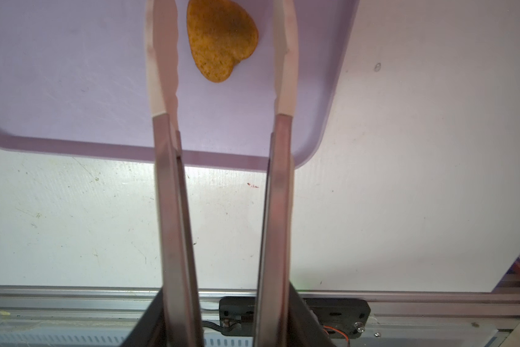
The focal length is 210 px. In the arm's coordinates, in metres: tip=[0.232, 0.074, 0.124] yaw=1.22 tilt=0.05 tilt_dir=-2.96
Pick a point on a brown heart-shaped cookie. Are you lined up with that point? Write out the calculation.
Brown heart-shaped cookie: pixel (223, 33)
Spot straight below the gripper: (234, 169)
Gap right in the picture ≈ -0.009 m
Gap up in the picture ≈ 0.103 m
Picture right, in the arm's axes = (cos(yaw), sin(yaw)) = (cos(1.22), sin(1.22)) = (0.344, 0.939)
Picture up, in the arm's axes = (-sin(yaw), cos(yaw)) = (-0.939, 0.344)
Move = gap right × picture right + gap up × picture up = -0.009 × (0.344, 0.939) + 0.103 × (-0.939, 0.344) = (-0.100, 0.027) m
Target = tip + move = (0.232, 0.074) + (-0.100, 0.027) = (0.132, 0.101) m
Length of the move = √((-0.100)² + 0.027²) = 0.104 m
Lined up (within 0.02 m)? 0.104 ≥ 0.02, so no
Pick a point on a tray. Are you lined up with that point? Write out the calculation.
Tray: pixel (45, 78)
Spot straight below the gripper: (234, 169)
Gap right in the picture ≈ -0.161 m
Gap up in the picture ≈ 0.074 m
Picture right, in the arm's axes = (cos(yaw), sin(yaw)) = (cos(1.22), sin(1.22)) = (0.344, 0.939)
Picture up, in the arm's axes = (-sin(yaw), cos(yaw)) = (-0.939, 0.344)
Move = gap right × picture right + gap up × picture up = -0.161 × (0.344, 0.939) + 0.074 × (-0.939, 0.344) = (-0.125, -0.126) m
Target = tip + move = (0.232, 0.074) + (-0.125, -0.126) = (0.107, -0.052) m
Length of the move = √((-0.125)² + (-0.126)²) = 0.177 m
Lined up (within 0.02 m)? 0.177 ≥ 0.02, so no
